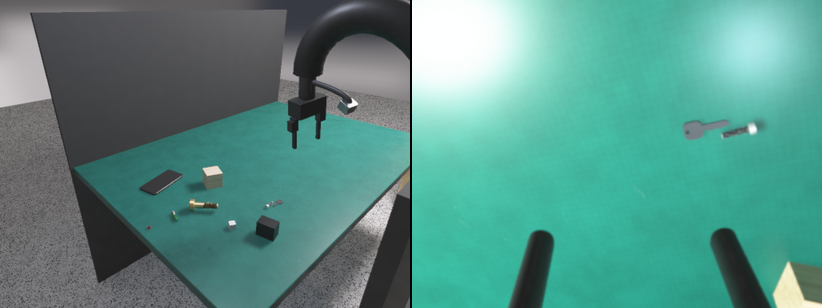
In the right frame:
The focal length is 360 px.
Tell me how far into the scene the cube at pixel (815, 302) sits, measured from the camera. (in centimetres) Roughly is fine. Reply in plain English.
It's roughly 38 centimetres from the lens.

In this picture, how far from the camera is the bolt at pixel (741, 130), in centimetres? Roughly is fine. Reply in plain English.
Around 36 centimetres.

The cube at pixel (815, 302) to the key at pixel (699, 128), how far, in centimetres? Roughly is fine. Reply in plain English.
Straight line: 22 centimetres.

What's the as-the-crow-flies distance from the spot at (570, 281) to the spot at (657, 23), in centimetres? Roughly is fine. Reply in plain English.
About 36 centimetres apart.

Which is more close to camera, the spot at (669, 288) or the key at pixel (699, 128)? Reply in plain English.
Going with the key at pixel (699, 128).

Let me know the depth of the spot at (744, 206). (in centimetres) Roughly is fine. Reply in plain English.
Maybe 41 centimetres.

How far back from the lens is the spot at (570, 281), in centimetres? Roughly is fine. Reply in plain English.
Roughly 50 centimetres.

